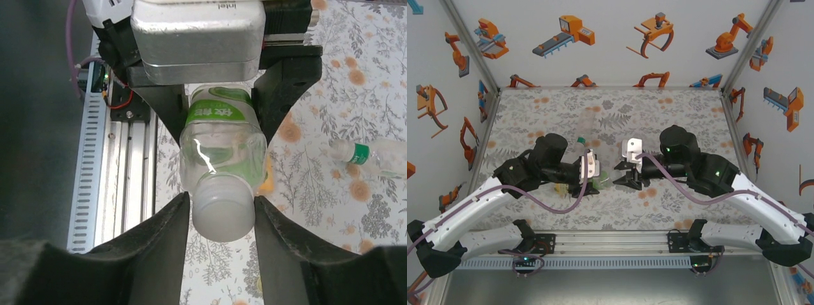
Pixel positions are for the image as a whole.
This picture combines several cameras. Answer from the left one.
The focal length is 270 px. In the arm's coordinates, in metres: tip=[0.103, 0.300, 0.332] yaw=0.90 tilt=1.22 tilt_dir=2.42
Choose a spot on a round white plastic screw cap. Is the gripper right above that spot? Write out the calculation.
Round white plastic screw cap: pixel (221, 208)
Going straight down, the gripper lands at: (221, 200)
Offset right in the picture ≈ -0.002 m
Offset up in the picture ≈ -0.008 m
Picture right, in the arm's axes = (cos(yaw), sin(yaw)) = (cos(0.90), sin(0.90)) = (0.622, 0.783)
Picture up, in the arm's axes = (-sin(yaw), cos(yaw)) = (-0.783, 0.622)
Move = offset right * picture right + offset up * picture up = -0.002 * (0.622, 0.783) + (-0.008) * (-0.783, 0.622) = (0.005, -0.007) m
New position = tip + move = (0.103, 0.300) + (0.005, -0.007) = (0.108, 0.293) m
Length of the move = sqrt(0.005^2 + (-0.007)^2) = 0.009 m
Lined up (within 0.02 m)? 0.009 < 0.02, so yes
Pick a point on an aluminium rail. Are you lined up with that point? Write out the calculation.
Aluminium rail: pixel (117, 167)
Going straight down, the gripper lands at: (221, 200)
Offset right in the picture ≈ -0.140 m
Offset up in the picture ≈ 0.128 m
Picture right, in the arm's axes = (cos(yaw), sin(yaw)) = (cos(0.90), sin(0.90)) = (0.622, 0.783)
Picture up, in the arm's axes = (-sin(yaw), cos(yaw)) = (-0.783, 0.622)
Move = offset right * picture right + offset up * picture up = -0.140 * (0.622, 0.783) + 0.128 * (-0.783, 0.622) = (-0.187, -0.030) m
New position = tip + move = (0.103, 0.300) + (-0.187, -0.030) = (-0.084, 0.270) m
Length of the move = sqrt((-0.187)^2 + (-0.030)^2) = 0.189 m
Lined up (within 0.02 m)? 0.189 >= 0.02, so no
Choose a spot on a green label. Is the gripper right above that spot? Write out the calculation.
Green label: pixel (217, 110)
Going straight down, the gripper lands at: (221, 200)
Offset right in the picture ≈ -0.001 m
Offset up in the picture ≈ 0.067 m
Picture right, in the arm's axes = (cos(yaw), sin(yaw)) = (cos(0.90), sin(0.90)) = (0.622, 0.783)
Picture up, in the arm's axes = (-sin(yaw), cos(yaw)) = (-0.783, 0.622)
Move = offset right * picture right + offset up * picture up = -0.001 * (0.622, 0.783) + 0.067 * (-0.783, 0.622) = (-0.053, 0.041) m
New position = tip + move = (0.103, 0.300) + (-0.053, 0.041) = (0.050, 0.341) m
Length of the move = sqrt((-0.053)^2 + 0.041^2) = 0.067 m
Lined up (within 0.02 m)? 0.067 >= 0.02, so no
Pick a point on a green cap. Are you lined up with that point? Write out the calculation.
Green cap: pixel (359, 153)
Going straight down, the gripper lands at: (221, 200)
Offset right in the picture ≈ 0.285 m
Offset up in the picture ≈ 0.154 m
Picture right, in the arm's axes = (cos(yaw), sin(yaw)) = (cos(0.90), sin(0.90)) = (0.622, 0.783)
Picture up, in the arm's axes = (-sin(yaw), cos(yaw)) = (-0.783, 0.622)
Move = offset right * picture right + offset up * picture up = 0.285 * (0.622, 0.783) + 0.154 * (-0.783, 0.622) = (0.057, 0.319) m
New position = tip + move = (0.103, 0.300) + (0.057, 0.319) = (0.160, 0.619) m
Length of the move = sqrt(0.057^2 + 0.319^2) = 0.324 m
Lined up (within 0.02 m)? 0.324 >= 0.02, so no
